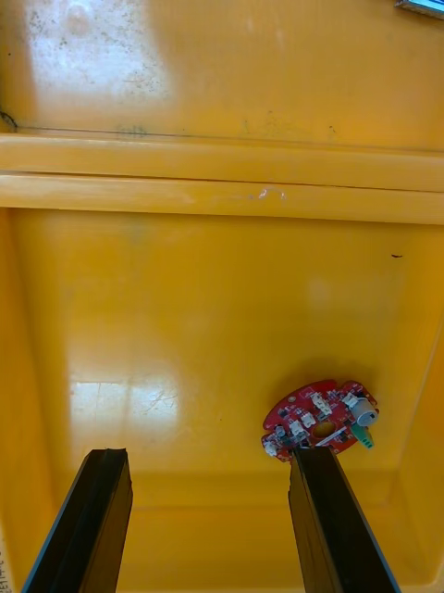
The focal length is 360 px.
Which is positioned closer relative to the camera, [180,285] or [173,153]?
[173,153]

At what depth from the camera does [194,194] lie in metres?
0.165

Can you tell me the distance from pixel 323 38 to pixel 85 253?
0.190 metres

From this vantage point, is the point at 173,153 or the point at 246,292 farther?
the point at 246,292

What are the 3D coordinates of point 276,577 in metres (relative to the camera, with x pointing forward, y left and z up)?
(0.284, -0.050, -0.229)

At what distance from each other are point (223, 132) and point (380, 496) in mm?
340

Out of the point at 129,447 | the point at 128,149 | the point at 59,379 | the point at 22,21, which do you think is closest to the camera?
the point at 128,149

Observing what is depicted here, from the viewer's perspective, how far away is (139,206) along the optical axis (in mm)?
167

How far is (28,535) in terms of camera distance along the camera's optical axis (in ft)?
0.915

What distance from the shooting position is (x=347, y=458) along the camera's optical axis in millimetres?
314

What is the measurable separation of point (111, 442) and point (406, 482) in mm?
254

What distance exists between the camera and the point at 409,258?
0.818 ft

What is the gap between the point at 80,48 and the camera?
0.198m

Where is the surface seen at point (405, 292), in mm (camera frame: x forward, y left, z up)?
(258, -138, -3)

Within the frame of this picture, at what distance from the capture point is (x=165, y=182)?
16.3cm

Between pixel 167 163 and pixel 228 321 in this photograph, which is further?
pixel 228 321

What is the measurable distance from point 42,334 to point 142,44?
0.642 ft

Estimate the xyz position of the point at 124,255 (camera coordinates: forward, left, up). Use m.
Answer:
(0.239, 0.058, 0.021)

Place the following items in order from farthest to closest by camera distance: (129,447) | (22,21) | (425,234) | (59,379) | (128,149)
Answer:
1. (129,447)
2. (59,379)
3. (425,234)
4. (22,21)
5. (128,149)

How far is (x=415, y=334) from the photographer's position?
0.890ft

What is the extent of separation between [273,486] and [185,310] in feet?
0.610

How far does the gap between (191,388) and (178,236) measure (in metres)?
0.118

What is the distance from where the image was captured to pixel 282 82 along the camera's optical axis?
208 millimetres
